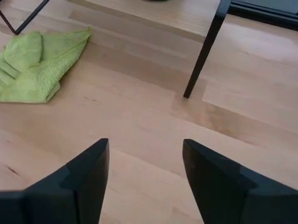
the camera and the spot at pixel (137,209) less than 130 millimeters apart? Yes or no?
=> no
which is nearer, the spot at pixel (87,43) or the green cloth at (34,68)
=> the green cloth at (34,68)
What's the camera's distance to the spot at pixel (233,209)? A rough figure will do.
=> ~68 millimeters
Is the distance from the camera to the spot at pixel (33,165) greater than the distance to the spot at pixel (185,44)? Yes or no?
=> no
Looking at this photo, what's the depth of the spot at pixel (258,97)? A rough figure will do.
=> ~390 millimeters
